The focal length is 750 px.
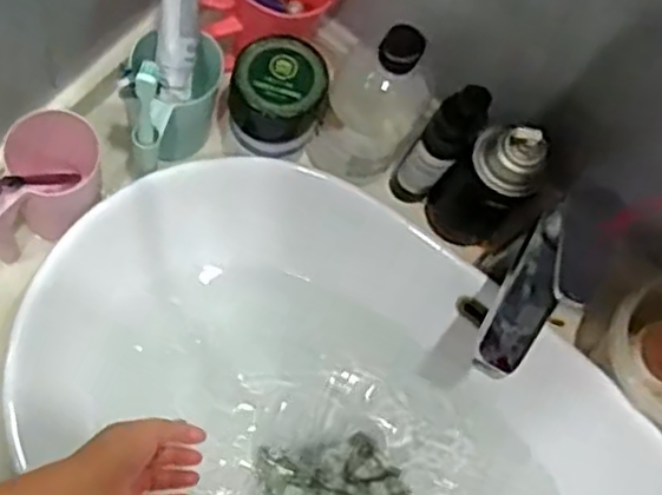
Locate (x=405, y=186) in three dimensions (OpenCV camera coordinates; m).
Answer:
(0.058, -0.049, 0.706)

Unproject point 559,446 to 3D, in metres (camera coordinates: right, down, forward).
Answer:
(0.184, 0.170, 0.676)

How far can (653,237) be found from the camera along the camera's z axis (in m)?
0.699

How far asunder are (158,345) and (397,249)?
0.234m

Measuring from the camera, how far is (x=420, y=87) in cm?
65.2

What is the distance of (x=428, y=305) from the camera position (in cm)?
72.2

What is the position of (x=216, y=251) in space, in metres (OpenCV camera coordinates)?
(-0.103, 0.005, 0.665)

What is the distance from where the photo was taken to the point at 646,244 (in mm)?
702

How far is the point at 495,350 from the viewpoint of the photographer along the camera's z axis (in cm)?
56.5

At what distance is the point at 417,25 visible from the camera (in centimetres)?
63.2

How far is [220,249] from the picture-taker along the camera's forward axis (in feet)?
2.186

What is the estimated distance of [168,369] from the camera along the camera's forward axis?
0.643m

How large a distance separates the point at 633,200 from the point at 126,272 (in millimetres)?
417

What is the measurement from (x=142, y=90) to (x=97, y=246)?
147mm

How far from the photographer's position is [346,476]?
631 mm

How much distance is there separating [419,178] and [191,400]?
0.275 m

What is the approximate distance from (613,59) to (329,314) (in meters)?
0.288

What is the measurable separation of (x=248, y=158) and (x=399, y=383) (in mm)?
245
